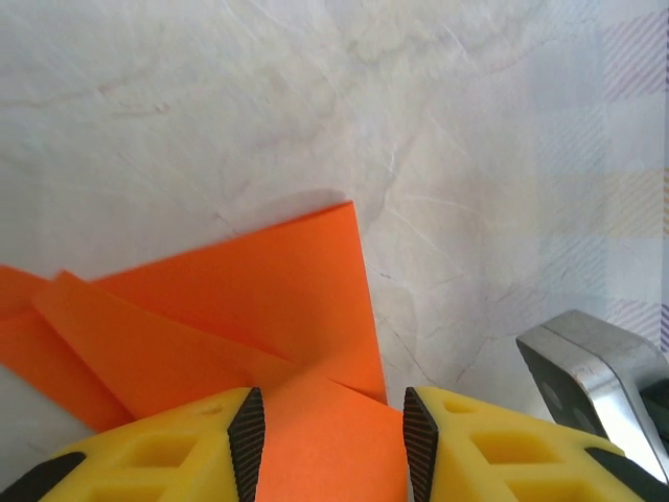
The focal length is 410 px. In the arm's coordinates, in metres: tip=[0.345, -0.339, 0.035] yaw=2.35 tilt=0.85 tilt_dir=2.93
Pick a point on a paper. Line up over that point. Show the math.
Paper: pixel (261, 303)
Going straight down, the gripper lands at: (287, 389)
Offset right in the picture ≈ -0.008 m
Offset up in the picture ≈ 0.023 m
Picture right, in the arm's axes = (cos(yaw), sin(yaw)) = (cos(2.35), sin(2.35)) = (-0.703, 0.711)
Picture up, in the arm's axes = (-sin(yaw), cos(yaw)) = (-0.711, -0.703)
Move = offset right · picture right + offset up · picture up = -0.008 · (-0.703, 0.711) + 0.023 · (-0.711, -0.703) = (-0.011, -0.022) m
New position = tip + move = (0.345, -0.339) + (-0.011, -0.022) = (0.334, -0.361) m
Length of the move = √((-0.011)² + (-0.022)²) = 0.025 m
Lined up before the move (within 0.02 m)? 0.025 ≥ 0.02, so no
